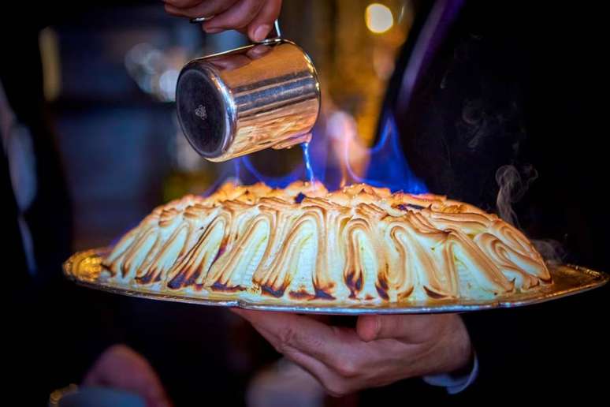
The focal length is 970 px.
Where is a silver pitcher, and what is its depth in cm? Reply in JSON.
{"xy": [248, 100], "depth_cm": 68.5}
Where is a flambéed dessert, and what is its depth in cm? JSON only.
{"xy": [326, 248], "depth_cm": 67.8}
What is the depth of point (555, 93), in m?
0.881
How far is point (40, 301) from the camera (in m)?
0.949
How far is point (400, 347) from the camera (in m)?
0.753
